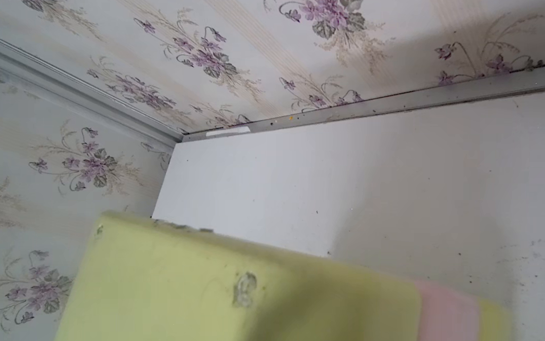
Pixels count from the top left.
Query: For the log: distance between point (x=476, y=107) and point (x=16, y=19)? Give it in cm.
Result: around 60.4 cm
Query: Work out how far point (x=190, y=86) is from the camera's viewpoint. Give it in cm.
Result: around 56.6 cm
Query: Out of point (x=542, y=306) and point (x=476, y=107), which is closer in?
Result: point (x=542, y=306)
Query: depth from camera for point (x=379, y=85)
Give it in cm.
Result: around 39.7 cm
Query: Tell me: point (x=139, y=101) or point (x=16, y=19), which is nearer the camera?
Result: point (x=16, y=19)
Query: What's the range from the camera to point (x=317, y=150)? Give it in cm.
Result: around 44.3 cm
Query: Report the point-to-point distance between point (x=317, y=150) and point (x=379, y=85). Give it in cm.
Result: around 10.9 cm
